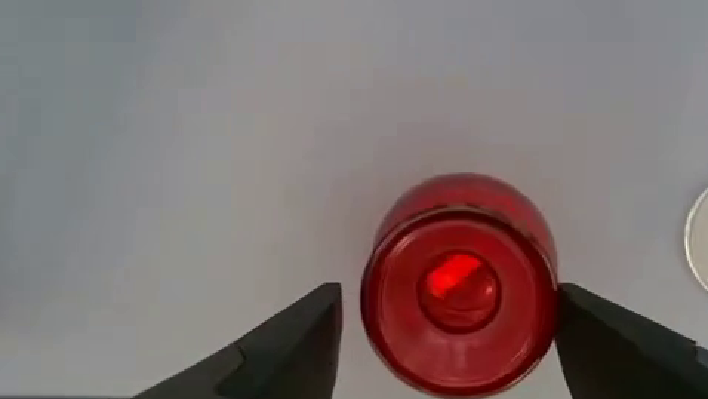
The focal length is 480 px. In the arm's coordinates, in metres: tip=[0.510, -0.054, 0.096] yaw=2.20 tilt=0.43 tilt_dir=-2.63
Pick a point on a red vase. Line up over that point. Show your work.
Red vase: at (461, 281)
Going straight down, the gripper lands at: (445, 302)
Gap right in the image: about 0.001 m
Gap up in the image: about 0.006 m
Image right, in the arm's axes = (cos(yaw), sin(yaw)) = (cos(2.20), sin(2.20)) = (-0.589, 0.808)
Image up, in the arm's axes = (-sin(yaw), cos(yaw)) = (-0.808, -0.589)
Move = gap right * image right + gap up * image up = 0.001 * (-0.589, 0.808) + 0.006 * (-0.808, -0.589) = (-0.005, -0.003) m
Target = tip + move = (0.510, -0.054) + (-0.005, -0.003) = (0.505, -0.057) m
Length of the move = sqrt((-0.005)^2 + (-0.003)^2) = 0.006 m
Already lined up (within 0.02 m)? 0.006 < 0.02, so yes
